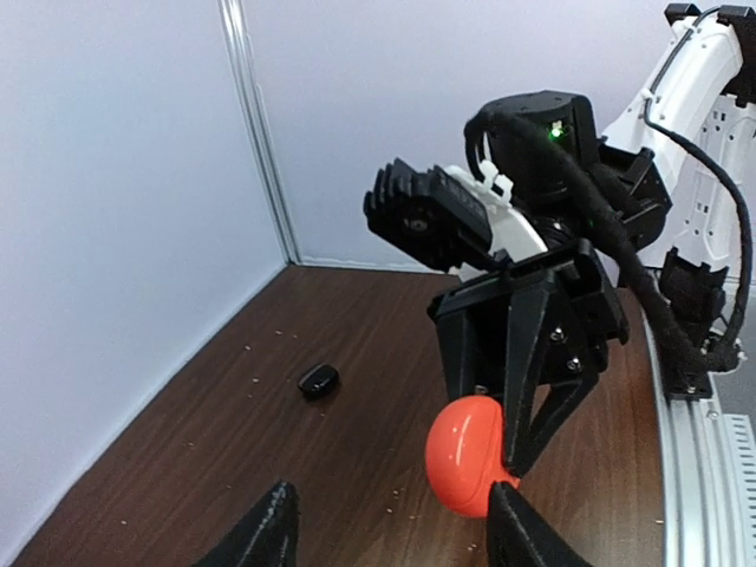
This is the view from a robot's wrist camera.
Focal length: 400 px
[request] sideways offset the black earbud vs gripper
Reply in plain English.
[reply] Taken left-right from the claw, the black earbud is located 0.099 m to the left.
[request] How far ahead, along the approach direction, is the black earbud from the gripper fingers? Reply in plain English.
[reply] The remaining forward travel before the fingers are even with the black earbud is 0.359 m.
